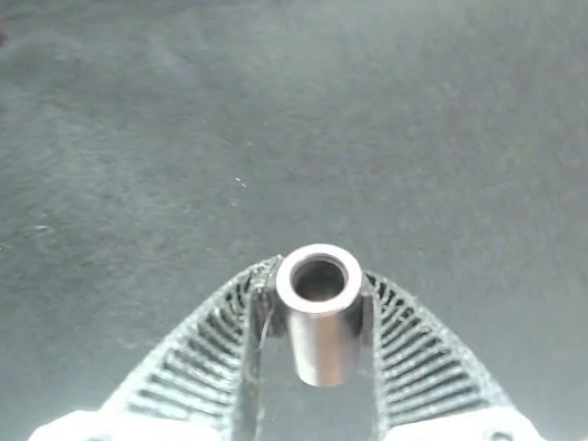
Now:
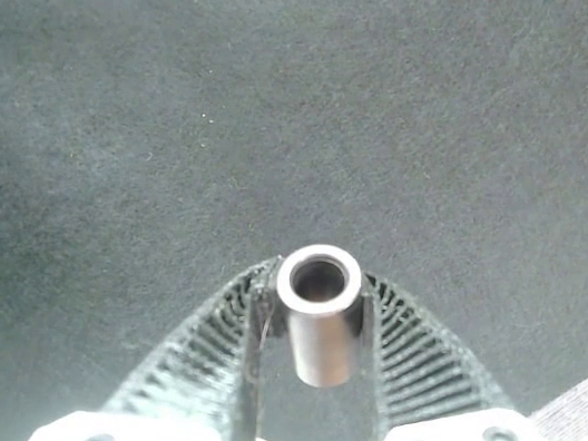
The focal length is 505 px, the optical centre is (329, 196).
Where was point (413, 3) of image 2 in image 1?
[421, 107]
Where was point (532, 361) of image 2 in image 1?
hidden
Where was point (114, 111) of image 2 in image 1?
[164, 167]
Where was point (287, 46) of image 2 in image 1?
[315, 130]
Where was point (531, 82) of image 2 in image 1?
[514, 184]
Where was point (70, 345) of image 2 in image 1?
[95, 367]
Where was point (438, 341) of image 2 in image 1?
on the gripper
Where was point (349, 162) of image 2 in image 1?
[355, 232]
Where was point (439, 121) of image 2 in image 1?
[434, 207]
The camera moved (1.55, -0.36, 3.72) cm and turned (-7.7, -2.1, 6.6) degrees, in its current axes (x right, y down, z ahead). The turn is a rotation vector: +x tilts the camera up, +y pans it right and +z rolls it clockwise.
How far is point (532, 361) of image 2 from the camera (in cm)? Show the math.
In image 1: hidden, so can't triangulate
Estimated depth ≈ 25.3 cm
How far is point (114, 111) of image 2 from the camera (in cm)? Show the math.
In image 1: (164, 167)
Lens distortion: small
Without the rotation = (164, 167) rotated by (7.7, 2.1, -6.6) degrees = (176, 117)
Disparity in x = 176 - 114 = 62 px
Pixels from centre = 176 - 329 = -153 px
Depth = (focal length · move right - pixels from centre · move ahead) / disparity = (505 · 1.55 - (-153) · 3.72) / 62 = (782.75 - (-569.16)) / 62 = 1351.91 / 62 = 21.8 cm
